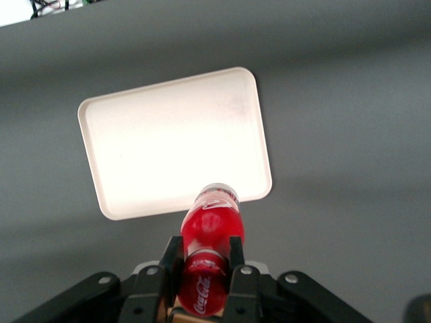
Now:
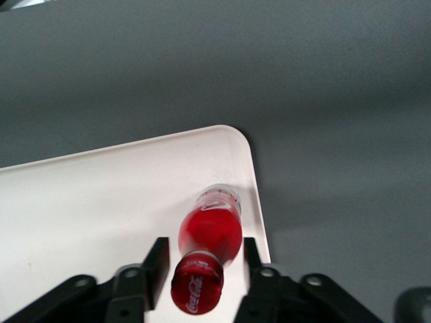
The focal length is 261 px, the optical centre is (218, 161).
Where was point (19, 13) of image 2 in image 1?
[118, 0]
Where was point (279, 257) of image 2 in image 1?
[272, 150]
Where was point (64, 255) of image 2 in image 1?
[142, 149]
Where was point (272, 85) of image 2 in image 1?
[269, 43]
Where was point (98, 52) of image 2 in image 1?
[165, 23]
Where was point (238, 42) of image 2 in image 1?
[249, 17]
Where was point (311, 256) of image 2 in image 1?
[291, 149]
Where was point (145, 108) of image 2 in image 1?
[192, 57]
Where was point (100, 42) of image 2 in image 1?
[165, 17]
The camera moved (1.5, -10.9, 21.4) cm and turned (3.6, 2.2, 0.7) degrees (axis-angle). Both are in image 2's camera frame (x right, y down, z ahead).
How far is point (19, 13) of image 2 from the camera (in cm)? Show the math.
Match in image 1: (118, 0)
Lens distortion: small
Without the rotation = (118, 0) rotated by (-3.6, -2.2, -0.7) degrees = (108, 21)
Parallax in x = 108 − 19 = 89 px
Pixels from centre = 108 − 218 = -110 px
Depth = (focal length × move right − pixels from centre × move ahead) / parallax = (261 × 1.5 − (-110) × 21.4) / 89 = (391.5 − (-2354)) / 89 = 2745.5 / 89 = 30.8 cm
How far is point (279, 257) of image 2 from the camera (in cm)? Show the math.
Match in image 1: (272, 150)
Lens distortion: small
Without the rotation = (272, 150) rotated by (-3.6, -2.2, -0.7) degrees = (262, 166)
Parallax in y = 166 − 257 = -91 px
Pixels from centre = 166 − 161 = 5 px
Depth = (focal length × move down − pixels from centre × move ahead) / parallax = (261 × (-10.9) − 5 × 21.4) / (-91) = (-2844.9 − 107) / (-91) = -2951.9 / (-91) = 32.4 cm
